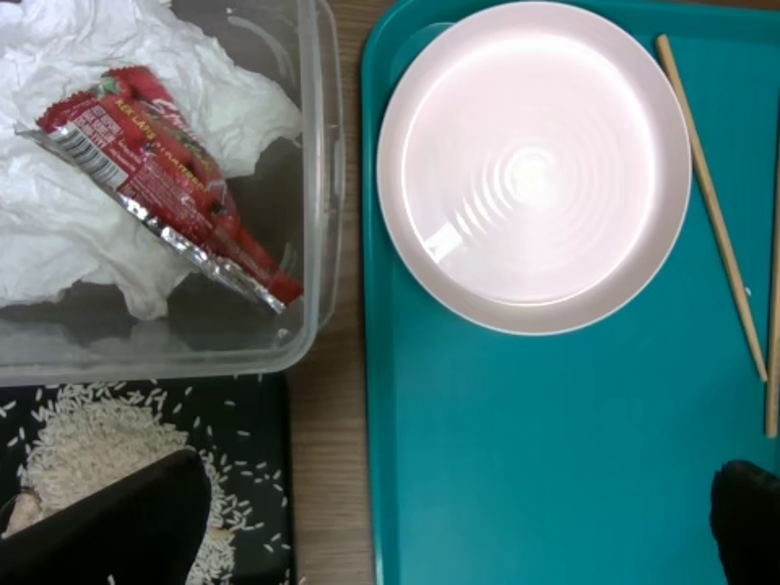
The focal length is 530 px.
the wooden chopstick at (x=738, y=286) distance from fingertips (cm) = 32
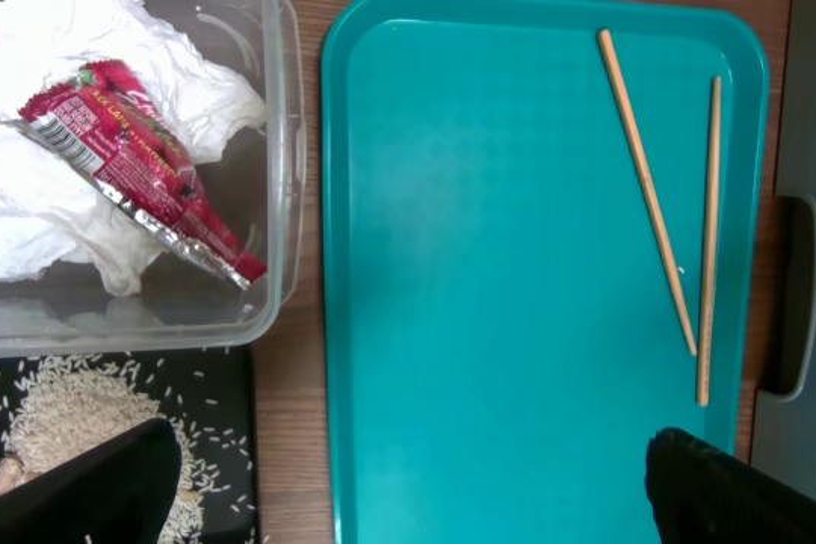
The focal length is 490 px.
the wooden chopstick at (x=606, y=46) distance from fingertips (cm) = 32
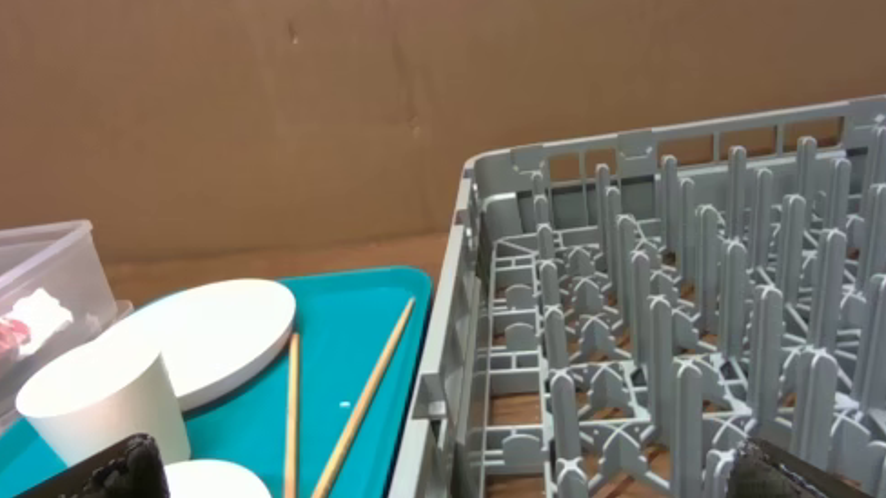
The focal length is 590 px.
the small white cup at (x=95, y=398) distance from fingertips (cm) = 29
